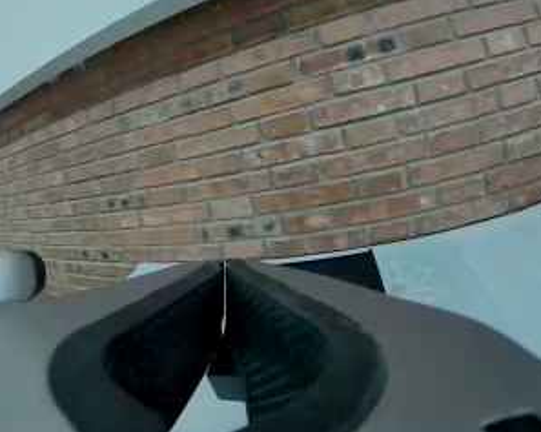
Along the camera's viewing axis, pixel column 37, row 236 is 96.6 centimetres out.
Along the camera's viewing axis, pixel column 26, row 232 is 98.4 centimetres out.
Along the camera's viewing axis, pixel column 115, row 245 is 85.1 centimetres out.
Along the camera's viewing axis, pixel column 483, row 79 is 48.7 centimetres out.
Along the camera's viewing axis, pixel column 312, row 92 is 56.7 centimetres out.
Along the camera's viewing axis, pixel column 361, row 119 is 57.1 centimetres out.
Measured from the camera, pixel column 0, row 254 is 9.1 centimetres away.
